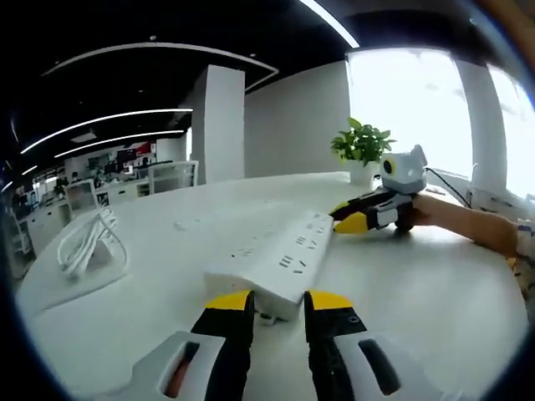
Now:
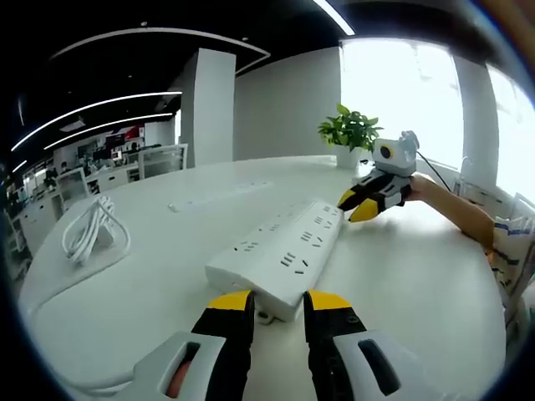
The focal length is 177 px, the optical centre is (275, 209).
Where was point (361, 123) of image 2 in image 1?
[374, 136]
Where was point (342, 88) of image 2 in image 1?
[351, 101]
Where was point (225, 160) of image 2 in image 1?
[236, 178]
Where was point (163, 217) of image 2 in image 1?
[166, 236]
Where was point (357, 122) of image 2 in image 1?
[369, 135]
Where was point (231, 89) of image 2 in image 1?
[241, 107]
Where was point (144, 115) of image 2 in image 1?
[156, 131]
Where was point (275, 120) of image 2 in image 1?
[286, 137]
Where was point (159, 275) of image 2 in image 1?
[154, 302]
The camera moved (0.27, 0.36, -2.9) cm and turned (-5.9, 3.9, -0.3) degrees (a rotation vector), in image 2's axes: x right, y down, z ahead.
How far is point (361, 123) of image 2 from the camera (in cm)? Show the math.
Same point in image 1: (374, 136)
Lens distortion: too large to triangulate
Depth ≈ 78.2 cm
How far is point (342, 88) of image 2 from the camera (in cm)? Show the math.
Same point in image 1: (351, 101)
Lens distortion: too large to triangulate
Depth ≈ 181.5 cm
